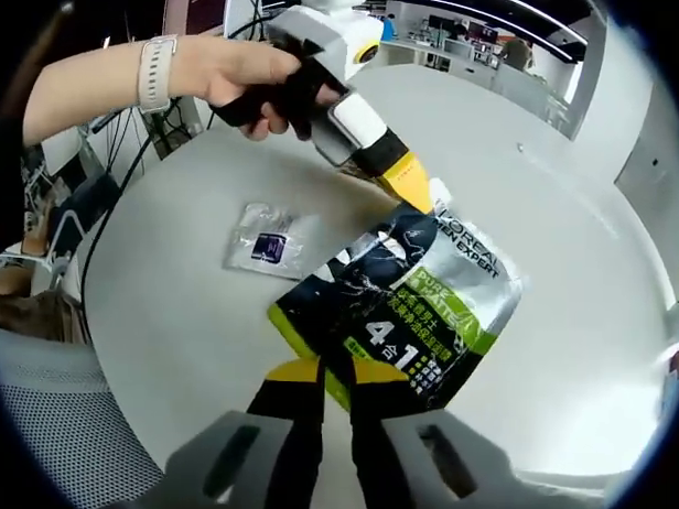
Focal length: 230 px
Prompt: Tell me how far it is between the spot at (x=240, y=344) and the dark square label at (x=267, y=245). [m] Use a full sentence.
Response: distance from the spot at (x=240, y=344) to the dark square label at (x=267, y=245) is roughly 0.072 m

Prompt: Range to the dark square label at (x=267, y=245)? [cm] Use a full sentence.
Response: Along the camera's viewing axis, the dark square label at (x=267, y=245) is 16.2 cm out.

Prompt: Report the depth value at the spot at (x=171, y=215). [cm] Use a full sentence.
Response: The spot at (x=171, y=215) sits 18.3 cm from the camera.

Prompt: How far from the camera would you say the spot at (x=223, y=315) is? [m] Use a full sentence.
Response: Seen from the camera, the spot at (x=223, y=315) lies at a depth of 0.133 m.

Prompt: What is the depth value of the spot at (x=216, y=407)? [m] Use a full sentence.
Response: The camera sees the spot at (x=216, y=407) at a depth of 0.100 m.

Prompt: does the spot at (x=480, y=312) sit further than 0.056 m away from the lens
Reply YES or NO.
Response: YES

